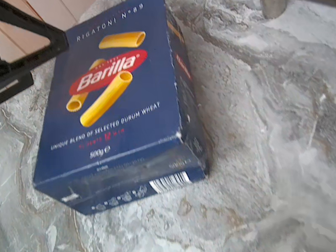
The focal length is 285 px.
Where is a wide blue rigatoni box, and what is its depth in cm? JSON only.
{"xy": [123, 118], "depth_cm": 23.1}
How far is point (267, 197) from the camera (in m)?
0.223
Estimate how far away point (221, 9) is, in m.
0.346
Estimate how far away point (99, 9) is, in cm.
48.3
